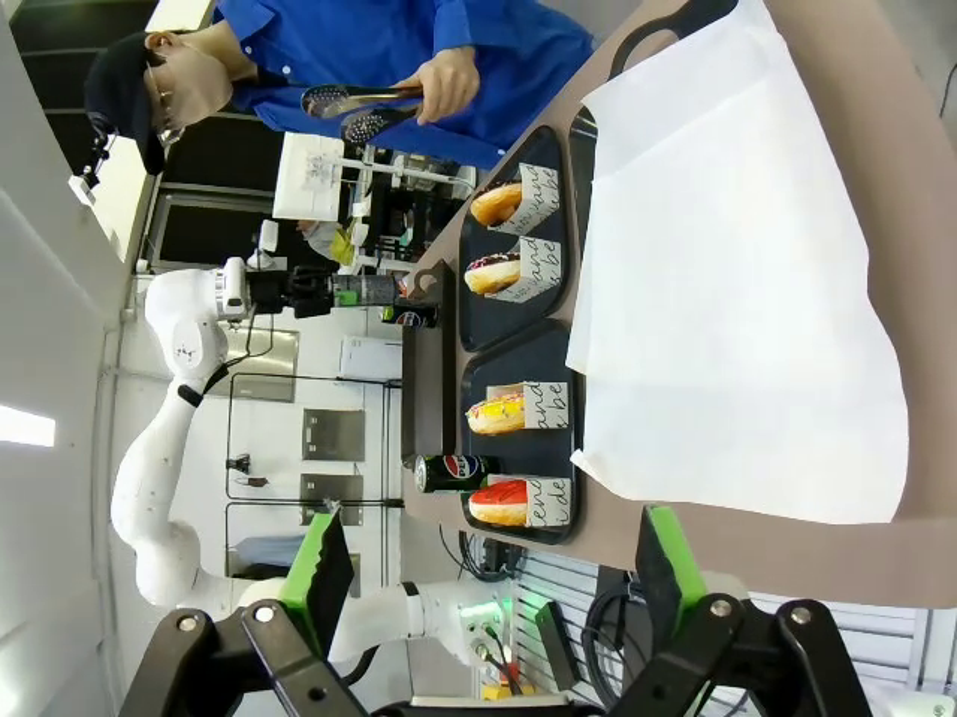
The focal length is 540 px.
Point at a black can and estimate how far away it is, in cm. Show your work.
Location: (440, 474)
Opposite edges: (414, 474), (488, 474)
Span in pixels = 488 - 414 = 74 px
Actual span: about 10.2 cm
Depth = focal length * actual span / span in pixels = 540 * 10.2 / 74 = 74.4 cm
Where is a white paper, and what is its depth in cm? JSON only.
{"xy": [733, 350], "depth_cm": 36.7}
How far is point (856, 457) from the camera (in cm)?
25.6
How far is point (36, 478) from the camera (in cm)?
239.5
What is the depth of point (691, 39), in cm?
40.7
